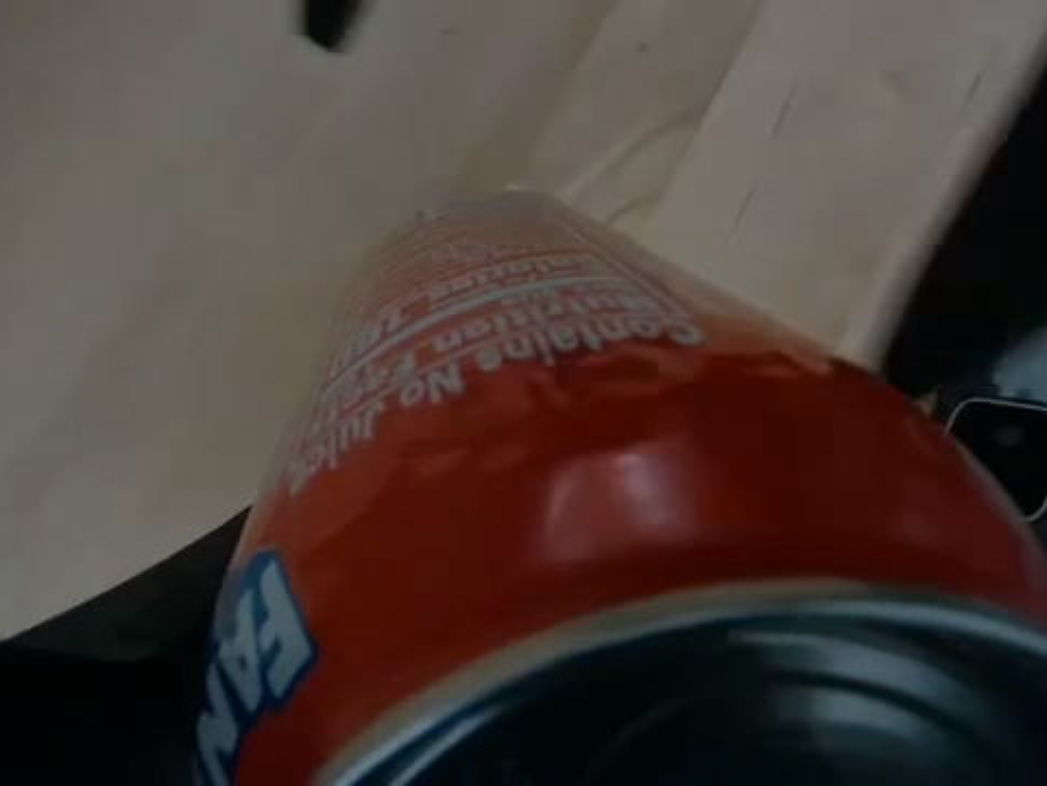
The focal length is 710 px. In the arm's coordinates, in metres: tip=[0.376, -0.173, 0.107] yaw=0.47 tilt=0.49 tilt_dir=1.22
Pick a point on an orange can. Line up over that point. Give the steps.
Orange can: pixel (594, 472)
Spot straight below the gripper: (387, 456)
Gap right in the image ≈ -0.024 m (measured parallel to the ground, though from here the point appears right of the landing spot)
Gap up in the image ≈ 0.014 m (measured parallel to the ground, though from here the point appears below the landing spot)
Image right, in the arm's axes = (cos(yaw), sin(yaw)) = (cos(0.47), sin(0.47)) = (0.892, 0.453)
Image up, in the arm's axes = (-sin(yaw), cos(yaw)) = (-0.453, 0.892)
Move = gap right × image right + gap up × image up = -0.024 × (0.892, 0.453) + 0.014 × (-0.453, 0.892) = (-0.028, 0.002) m
New position = tip + move = (0.376, -0.173) + (-0.028, 0.002) = (0.348, -0.171) m
Distance to move = √((-0.028)² + 0.002²) = 0.028 m
Already lined up (within 0.02 m)? 0.028 ≥ 0.02, so no
